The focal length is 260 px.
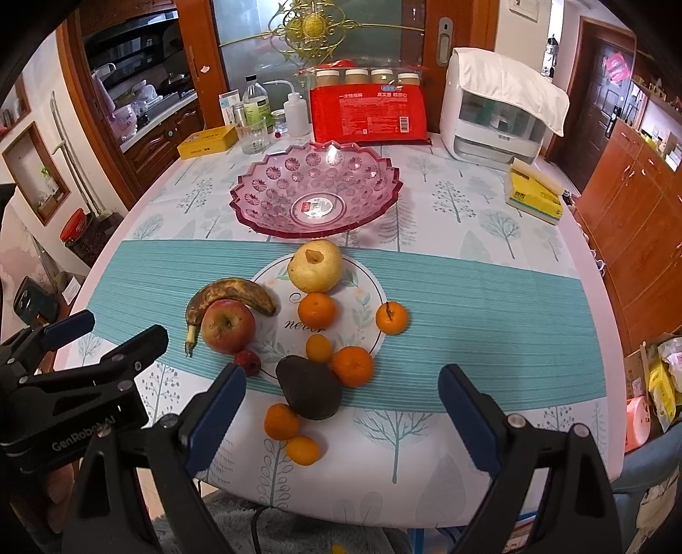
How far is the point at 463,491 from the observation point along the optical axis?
8.13 inches

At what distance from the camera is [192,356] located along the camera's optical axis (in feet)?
1.000

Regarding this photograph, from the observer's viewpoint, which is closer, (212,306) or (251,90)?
(212,306)

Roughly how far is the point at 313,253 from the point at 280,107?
1.999 ft

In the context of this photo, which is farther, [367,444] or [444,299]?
[444,299]

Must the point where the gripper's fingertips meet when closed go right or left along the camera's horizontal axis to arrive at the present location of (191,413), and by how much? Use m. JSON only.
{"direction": "left", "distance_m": 0.056}

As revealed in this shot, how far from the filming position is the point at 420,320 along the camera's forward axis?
0.325 m

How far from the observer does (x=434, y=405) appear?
266 mm

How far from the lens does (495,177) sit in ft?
1.664

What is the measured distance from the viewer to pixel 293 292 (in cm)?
35.3

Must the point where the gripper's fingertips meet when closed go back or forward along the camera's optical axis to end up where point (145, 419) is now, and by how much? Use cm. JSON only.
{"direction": "back", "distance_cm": 5.2}

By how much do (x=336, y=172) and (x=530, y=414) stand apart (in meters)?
0.516

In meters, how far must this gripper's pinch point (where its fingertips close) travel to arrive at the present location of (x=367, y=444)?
0.177

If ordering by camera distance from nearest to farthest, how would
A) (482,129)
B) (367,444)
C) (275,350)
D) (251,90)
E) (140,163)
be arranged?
(367,444) → (275,350) → (482,129) → (251,90) → (140,163)

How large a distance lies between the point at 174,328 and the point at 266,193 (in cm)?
27.8

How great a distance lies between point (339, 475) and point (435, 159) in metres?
0.644

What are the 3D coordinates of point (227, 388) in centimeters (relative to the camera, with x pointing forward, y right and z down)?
(9.7, -4.8, 4.0)

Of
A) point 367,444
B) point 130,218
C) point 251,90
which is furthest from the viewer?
point 251,90

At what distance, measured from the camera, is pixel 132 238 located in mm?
444

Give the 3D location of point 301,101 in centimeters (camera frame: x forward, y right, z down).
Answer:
(54.4, -10.5, -50.4)

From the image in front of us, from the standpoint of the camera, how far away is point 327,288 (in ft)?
1.056

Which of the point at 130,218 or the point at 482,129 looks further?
the point at 130,218

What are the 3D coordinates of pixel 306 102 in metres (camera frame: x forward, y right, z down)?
(0.582, -0.099, -0.535)

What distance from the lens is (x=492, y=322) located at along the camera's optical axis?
317 millimetres

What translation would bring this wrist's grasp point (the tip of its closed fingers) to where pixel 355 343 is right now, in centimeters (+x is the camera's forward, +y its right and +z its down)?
(18.3, 1.5, 2.5)

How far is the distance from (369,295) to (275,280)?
0.443 feet

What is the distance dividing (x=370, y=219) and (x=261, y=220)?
0.567 feet
